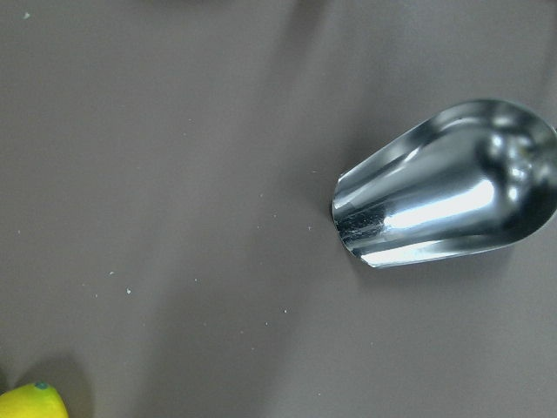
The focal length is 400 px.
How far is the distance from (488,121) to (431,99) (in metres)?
0.05

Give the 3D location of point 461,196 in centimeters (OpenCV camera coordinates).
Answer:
(12.5, -0.8, 27.6)

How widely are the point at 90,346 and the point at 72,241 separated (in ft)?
0.26

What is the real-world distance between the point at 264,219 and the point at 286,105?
0.09 metres

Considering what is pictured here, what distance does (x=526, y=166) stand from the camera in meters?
0.27

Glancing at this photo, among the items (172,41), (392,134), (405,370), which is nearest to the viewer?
(405,370)

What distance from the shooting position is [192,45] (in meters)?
0.32

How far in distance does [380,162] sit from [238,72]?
0.13 metres

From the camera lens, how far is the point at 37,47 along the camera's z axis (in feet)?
1.09

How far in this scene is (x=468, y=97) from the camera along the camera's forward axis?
1.002 ft

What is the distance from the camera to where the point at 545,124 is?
0.835 ft

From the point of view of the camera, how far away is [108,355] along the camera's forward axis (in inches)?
11.74

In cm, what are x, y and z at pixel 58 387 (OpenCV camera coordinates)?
(-16.4, 13.4, 29.8)

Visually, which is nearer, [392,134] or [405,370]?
[405,370]

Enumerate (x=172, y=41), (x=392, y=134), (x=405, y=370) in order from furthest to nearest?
(x=172, y=41) > (x=392, y=134) > (x=405, y=370)

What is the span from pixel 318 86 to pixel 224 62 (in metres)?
0.08

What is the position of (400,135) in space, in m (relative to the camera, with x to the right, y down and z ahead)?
(0.092, -0.055, 0.305)

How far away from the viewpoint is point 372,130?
307mm

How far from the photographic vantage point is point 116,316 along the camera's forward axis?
0.989 feet

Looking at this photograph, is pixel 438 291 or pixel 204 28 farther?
pixel 204 28

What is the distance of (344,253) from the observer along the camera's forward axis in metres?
0.30

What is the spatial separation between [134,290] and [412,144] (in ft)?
0.76

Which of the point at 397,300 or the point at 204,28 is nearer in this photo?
the point at 397,300
